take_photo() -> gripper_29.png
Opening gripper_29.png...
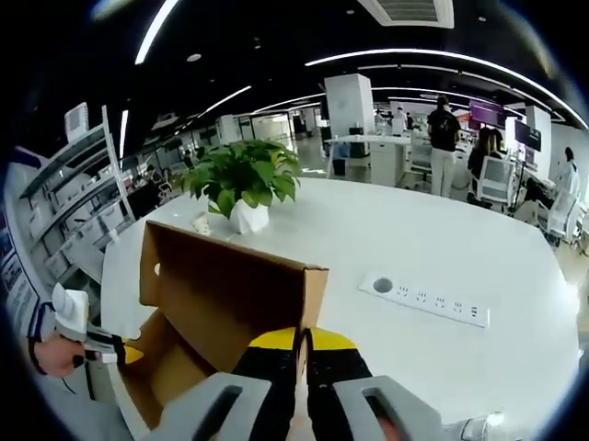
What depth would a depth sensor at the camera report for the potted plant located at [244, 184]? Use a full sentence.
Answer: Looking through the camera, the potted plant located at [244, 184] is about 20.3 inches away.
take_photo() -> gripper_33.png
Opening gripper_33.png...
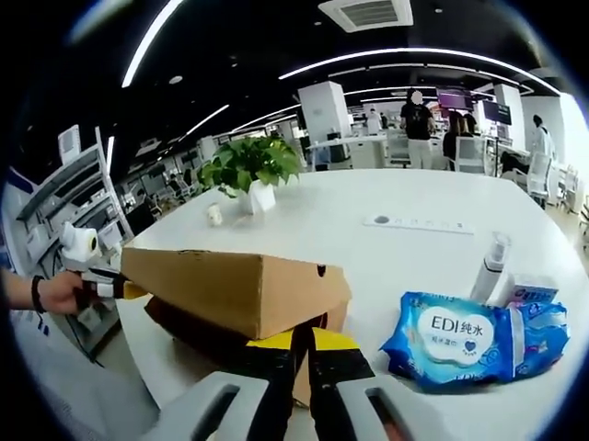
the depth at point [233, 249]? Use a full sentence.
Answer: Seen from the camera, point [233, 249] lies at a depth of 20.9 inches.
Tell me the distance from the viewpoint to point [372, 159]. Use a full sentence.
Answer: The estimated depth of point [372, 159] from the camera is 111.9 inches.
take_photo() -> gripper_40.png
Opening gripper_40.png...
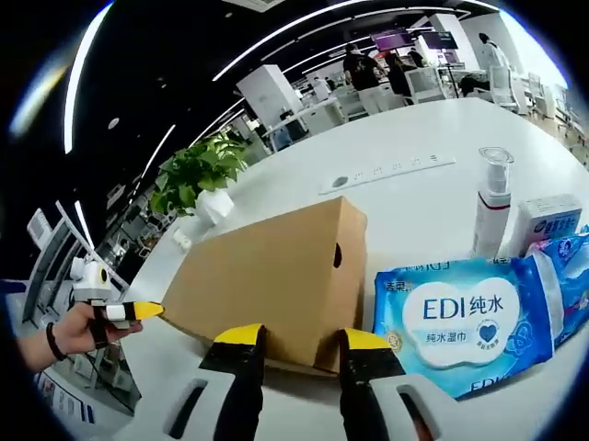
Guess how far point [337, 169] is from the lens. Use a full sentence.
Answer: The range from the camera to point [337, 169] is 18.4 inches.
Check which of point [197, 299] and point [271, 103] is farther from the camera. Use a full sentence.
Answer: Of point [197, 299] and point [271, 103], the one sitting further away is point [271, 103].
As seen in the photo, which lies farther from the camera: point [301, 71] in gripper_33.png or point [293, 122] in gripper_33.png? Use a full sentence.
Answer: Of point [301, 71] in gripper_33.png and point [293, 122] in gripper_33.png, the camera is farther from point [293, 122] in gripper_33.png.
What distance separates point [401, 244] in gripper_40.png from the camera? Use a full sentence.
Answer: The camera sees point [401, 244] in gripper_40.png at a depth of 8.8 inches.
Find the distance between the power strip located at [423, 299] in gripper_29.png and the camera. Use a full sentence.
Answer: Along the camera's viewing axis, the power strip located at [423, 299] in gripper_29.png is 12.5 inches out.
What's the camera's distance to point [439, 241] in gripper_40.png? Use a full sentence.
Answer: Point [439, 241] in gripper_40.png lies at roughly 7.6 inches from the camera.
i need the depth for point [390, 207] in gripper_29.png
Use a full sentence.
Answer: The z-distance from the camera to point [390, 207] in gripper_29.png is 25.9 inches.
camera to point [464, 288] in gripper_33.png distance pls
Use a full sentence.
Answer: From the lens, point [464, 288] in gripper_33.png is about 9.0 inches away.
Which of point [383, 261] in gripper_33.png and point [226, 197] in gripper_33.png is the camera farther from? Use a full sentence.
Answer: Seen from the camera, of point [383, 261] in gripper_33.png and point [226, 197] in gripper_33.png the further one is point [226, 197] in gripper_33.png.
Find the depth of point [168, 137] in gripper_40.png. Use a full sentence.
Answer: The estimated depth of point [168, 137] in gripper_40.png from the camera is 160.4 inches.
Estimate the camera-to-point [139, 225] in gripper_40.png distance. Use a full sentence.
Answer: The distance from the camera to point [139, 225] in gripper_40.png is 175.8 inches.
